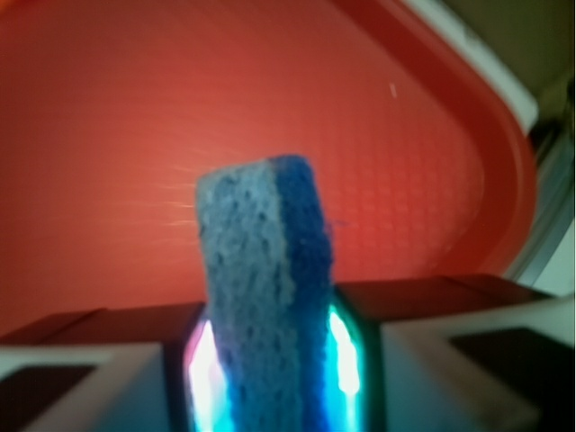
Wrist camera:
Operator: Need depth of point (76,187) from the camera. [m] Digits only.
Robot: 0.125
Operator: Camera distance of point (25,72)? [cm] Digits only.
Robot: 12.9
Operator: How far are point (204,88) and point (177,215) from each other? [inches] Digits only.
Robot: 2.3
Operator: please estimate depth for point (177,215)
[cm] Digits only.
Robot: 12.7
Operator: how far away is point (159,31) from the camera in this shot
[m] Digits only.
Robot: 0.134
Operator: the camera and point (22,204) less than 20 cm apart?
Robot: yes
